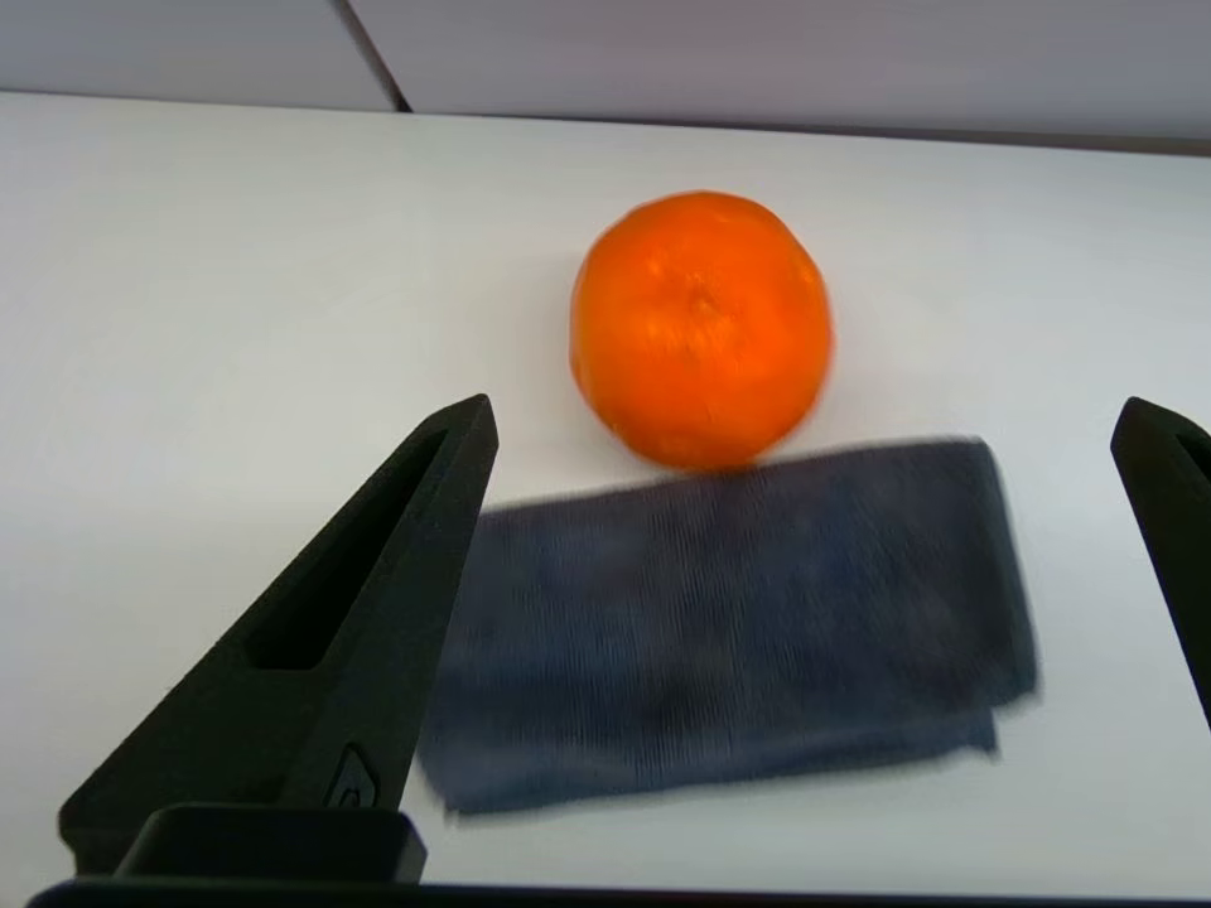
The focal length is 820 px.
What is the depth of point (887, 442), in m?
0.28
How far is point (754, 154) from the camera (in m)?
0.29
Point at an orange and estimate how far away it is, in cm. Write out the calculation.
Location: (699, 291)
Edge pixels: (614, 224), (783, 436)
Size in the image = √((783 − 614)² + (436 − 224)²) = 271 px
Physical size ≈ 7.5 cm
Depth = focal length × physical size / size in the image = 820 × 7.5 / 271 = 22.7 cm
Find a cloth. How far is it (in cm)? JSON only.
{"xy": [738, 626], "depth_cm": 24.5}
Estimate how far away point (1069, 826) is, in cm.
27.1
